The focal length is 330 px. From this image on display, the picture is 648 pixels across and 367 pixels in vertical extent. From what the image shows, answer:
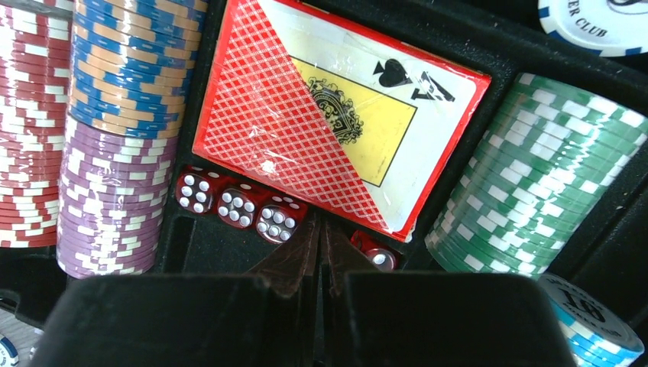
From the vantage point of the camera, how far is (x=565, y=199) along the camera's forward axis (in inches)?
3.73

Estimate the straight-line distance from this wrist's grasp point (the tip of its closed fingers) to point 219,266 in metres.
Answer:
0.062

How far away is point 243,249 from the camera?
16.6 cm

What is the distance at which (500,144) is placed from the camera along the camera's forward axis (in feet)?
0.335

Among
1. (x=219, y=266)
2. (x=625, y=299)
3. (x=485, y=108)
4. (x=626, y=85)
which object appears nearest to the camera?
(x=626, y=85)

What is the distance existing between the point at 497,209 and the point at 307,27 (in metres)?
0.084

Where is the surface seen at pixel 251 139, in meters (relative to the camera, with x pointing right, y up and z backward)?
(-0.028, 0.017, -0.124)

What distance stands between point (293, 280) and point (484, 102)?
0.277 feet

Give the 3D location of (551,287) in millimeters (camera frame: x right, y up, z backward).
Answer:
(89, -40, -129)

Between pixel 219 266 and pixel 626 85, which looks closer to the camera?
pixel 626 85

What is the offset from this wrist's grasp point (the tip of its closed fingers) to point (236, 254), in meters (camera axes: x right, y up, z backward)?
(-0.042, -0.018, -0.018)

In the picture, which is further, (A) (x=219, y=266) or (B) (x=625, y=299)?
(A) (x=219, y=266)

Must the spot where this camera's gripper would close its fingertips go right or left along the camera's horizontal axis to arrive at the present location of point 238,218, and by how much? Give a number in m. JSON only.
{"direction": "left", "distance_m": 0.033}

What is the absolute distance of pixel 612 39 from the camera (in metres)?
0.088

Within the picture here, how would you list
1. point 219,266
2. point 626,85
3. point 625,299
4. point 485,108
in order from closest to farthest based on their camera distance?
point 626,85 < point 485,108 < point 625,299 < point 219,266

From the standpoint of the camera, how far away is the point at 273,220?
13.4 cm

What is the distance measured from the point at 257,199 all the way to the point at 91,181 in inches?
2.35

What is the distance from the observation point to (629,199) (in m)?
0.129

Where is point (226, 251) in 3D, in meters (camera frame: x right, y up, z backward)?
(-0.050, -0.034, -0.168)

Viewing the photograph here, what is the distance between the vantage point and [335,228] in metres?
0.122

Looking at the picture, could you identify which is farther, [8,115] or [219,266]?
[219,266]

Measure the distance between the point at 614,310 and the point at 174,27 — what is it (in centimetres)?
19.7

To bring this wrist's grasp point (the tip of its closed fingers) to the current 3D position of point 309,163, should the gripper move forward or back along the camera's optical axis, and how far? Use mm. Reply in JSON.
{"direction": "back", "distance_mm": 26}

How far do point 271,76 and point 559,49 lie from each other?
8.6 centimetres

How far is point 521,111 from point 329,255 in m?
0.071

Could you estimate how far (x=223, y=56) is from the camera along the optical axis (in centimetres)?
11.6

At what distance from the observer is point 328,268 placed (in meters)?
0.087
